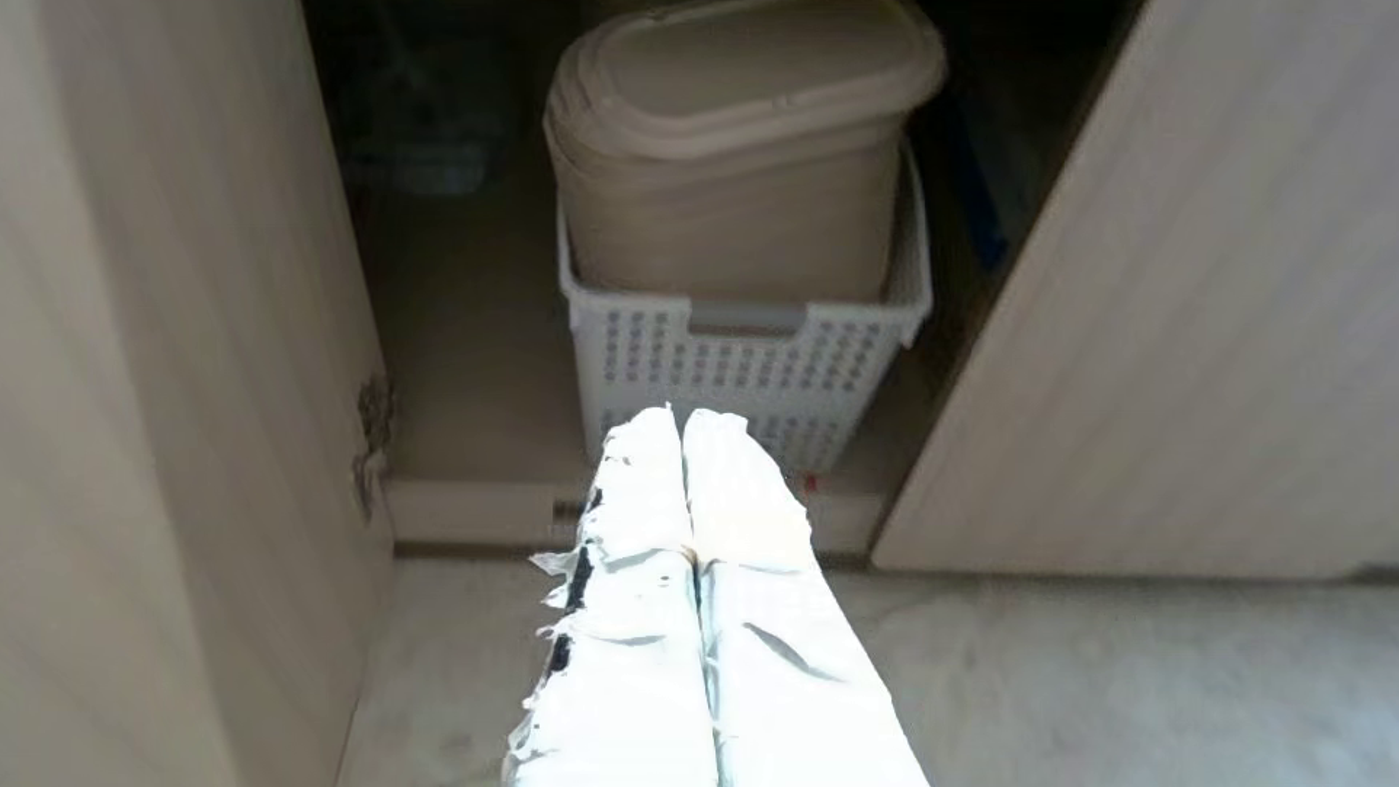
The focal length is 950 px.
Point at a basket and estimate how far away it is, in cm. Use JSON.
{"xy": [783, 364], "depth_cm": 69.6}
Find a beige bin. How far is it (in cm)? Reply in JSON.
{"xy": [732, 99], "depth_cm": 56.6}
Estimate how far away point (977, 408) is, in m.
0.620
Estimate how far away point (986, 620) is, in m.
0.828
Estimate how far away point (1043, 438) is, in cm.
64.8
